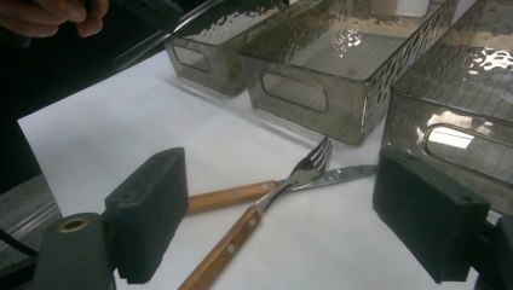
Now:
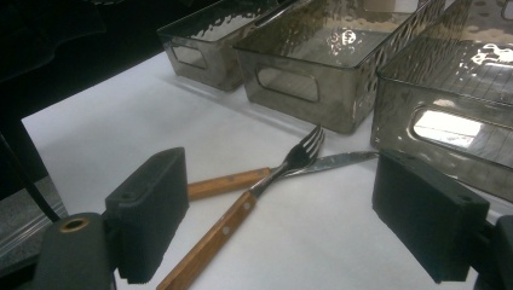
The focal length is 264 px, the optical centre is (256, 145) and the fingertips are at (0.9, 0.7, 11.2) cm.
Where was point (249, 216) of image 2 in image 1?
[254, 232]
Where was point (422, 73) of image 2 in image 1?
[433, 82]
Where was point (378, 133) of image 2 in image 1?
[387, 146]
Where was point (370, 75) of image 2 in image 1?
[381, 86]
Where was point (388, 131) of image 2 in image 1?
[398, 143]
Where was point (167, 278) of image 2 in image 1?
out of view
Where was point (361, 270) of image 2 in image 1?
out of view
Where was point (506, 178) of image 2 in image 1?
out of view
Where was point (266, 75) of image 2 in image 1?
[271, 81]
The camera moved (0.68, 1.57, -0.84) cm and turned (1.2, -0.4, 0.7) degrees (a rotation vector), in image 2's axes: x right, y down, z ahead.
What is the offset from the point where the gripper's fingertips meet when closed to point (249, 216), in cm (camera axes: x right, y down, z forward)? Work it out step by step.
Match in image 1: (254, 232)
Lens distortion: small
With the camera's turn undone = (254, 232) rotated by (-1.2, 0.4, -0.7) degrees = (257, 238)
Shift in y = 238 - 216 = 22 px
Pixels from centre = 238 - 145 = 93 px
Depth = (focal length * move down - pixels from centre * move ahead) / shift = (264 * 1.57 - 93 * (-0.84)) / 22 = (414.48 - (-78.12)) / 22 = 492.6 / 22 = 22.4 cm
Right of the camera = (x - centre x) * depth / focal length = (249 - 256) * 22.4 / 264 = -0.6 cm
Down from the camera = (y - centre y) * depth / focal length = (216 - 145) * 22.4 / 264 = 6.0 cm
Offset = (right, down, depth) - fingertips = (-0.6, 6.0, 22.4) - (0.9, 0.7, 11.2) = (-1.5, 5.3, 11.2) cm
Would the fingertips close on that exact spot? no
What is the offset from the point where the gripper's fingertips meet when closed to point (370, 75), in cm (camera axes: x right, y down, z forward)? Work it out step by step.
Match in image 1: (381, 86)
Lens distortion: small
With the camera's turn undone = (381, 86) rotated by (-1.2, 0.4, -0.7) degrees = (382, 90)
Shift in y = 90 - 75 = 15 px
Pixels from centre = 90 - 145 = -55 px
Depth = (focal length * move down - pixels from centre * move ahead) / shift = (264 * 1.57 - (-55) * (-0.84)) / 15 = (414.48 - 46.2) / 15 = 368.28 / 15 = 24.6 cm
Right of the camera = (x - centre x) * depth / focal length = (370 - 256) * 24.6 / 264 = 10.6 cm
Down from the camera = (y - centre y) * depth / focal length = (75 - 145) * 24.6 / 264 = -6.5 cm
Offset = (right, down, depth) - fingertips = (10.6, -6.5, 24.6) - (0.9, 0.7, 11.2) = (9.7, -7.2, 13.4) cm
Would the fingertips close on that exact spot? no
